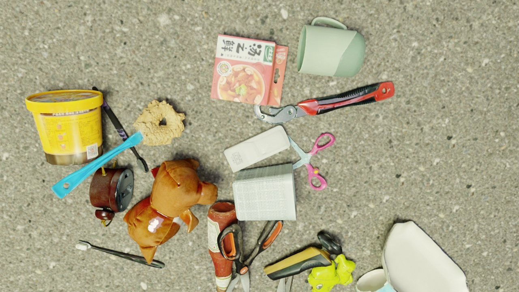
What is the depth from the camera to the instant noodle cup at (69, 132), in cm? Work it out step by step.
Edge pixels: (25, 100), (103, 100)
True size across the view: about 13.7 cm
Size in the image = 103 - 25 = 78 px
Focal length: about 370 px
Depth = focal length * true size / size in the image = 370 * 13.7 / 78 = 65.0 cm
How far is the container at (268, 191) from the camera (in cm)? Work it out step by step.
Edge pixels: (233, 191), (295, 191)
True size across the view: about 11.7 cm
Size in the image = 295 - 233 = 62 px
Depth = focal length * true size / size in the image = 370 * 11.7 / 62 = 69.8 cm
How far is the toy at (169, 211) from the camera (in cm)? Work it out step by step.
Edge pixels: (137, 243), (215, 185)
True size across the view: about 18.3 cm
Size in the image = sqrt((215 - 137)^2 + (243 - 185)^2) = 97 px
Depth = focal length * true size / size in the image = 370 * 18.3 / 97 = 69.8 cm
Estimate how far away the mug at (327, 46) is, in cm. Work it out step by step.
Edge pixels: (298, 46), (365, 46)
True size across the view: about 12.1 cm
Size in the image = 365 - 298 = 67 px
Depth = focal length * true size / size in the image = 370 * 12.1 / 67 = 66.8 cm
